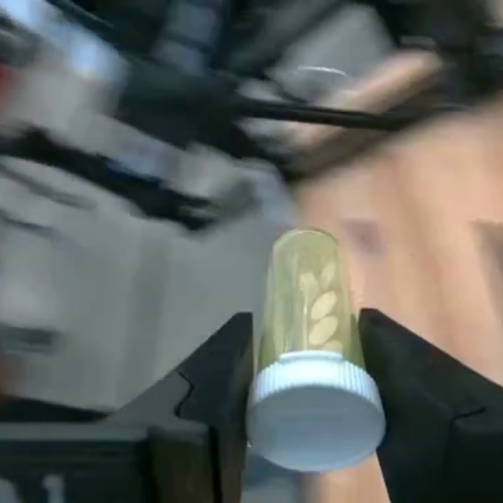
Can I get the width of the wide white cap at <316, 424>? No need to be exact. 1 in
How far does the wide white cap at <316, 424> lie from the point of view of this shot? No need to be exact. 3 in
